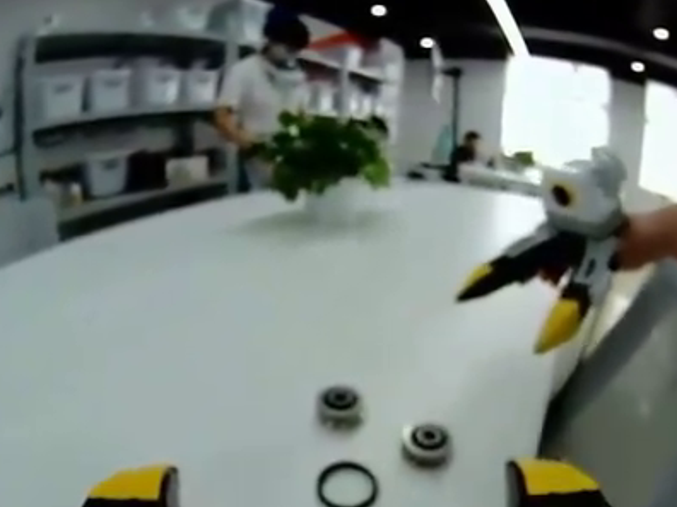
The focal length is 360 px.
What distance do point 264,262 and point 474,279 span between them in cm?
44.7

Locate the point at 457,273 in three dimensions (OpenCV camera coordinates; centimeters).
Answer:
(21.7, 3.4, 64.0)

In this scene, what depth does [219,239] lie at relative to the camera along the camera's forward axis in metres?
0.83

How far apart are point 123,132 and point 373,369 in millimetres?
2631

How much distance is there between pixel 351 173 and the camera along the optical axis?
888mm

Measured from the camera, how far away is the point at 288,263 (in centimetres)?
67.6

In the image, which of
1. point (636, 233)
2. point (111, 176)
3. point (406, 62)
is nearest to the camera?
point (636, 233)

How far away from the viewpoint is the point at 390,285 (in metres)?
0.59

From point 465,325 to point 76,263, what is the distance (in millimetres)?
830

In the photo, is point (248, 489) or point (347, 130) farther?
point (347, 130)

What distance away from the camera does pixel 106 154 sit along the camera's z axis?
190.2cm

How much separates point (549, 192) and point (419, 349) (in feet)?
0.76

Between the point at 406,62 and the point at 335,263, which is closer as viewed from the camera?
the point at 335,263

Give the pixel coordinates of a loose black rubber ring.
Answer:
[347,489]

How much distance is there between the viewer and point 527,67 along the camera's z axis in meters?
4.09

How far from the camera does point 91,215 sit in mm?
2106

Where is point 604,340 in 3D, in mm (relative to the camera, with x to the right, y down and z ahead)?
(266, 77, 284)

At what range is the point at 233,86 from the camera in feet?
5.07
